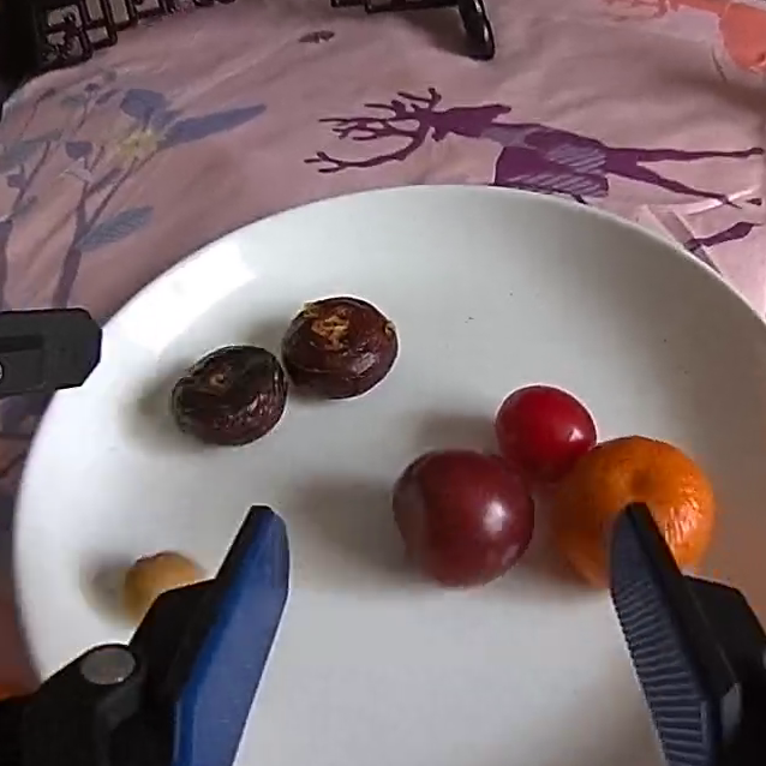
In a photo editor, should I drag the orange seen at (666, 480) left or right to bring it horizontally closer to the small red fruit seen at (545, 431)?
Left

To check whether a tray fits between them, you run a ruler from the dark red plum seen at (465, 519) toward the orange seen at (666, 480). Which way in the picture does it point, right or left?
Right

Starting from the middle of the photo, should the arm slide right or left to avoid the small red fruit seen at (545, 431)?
Left

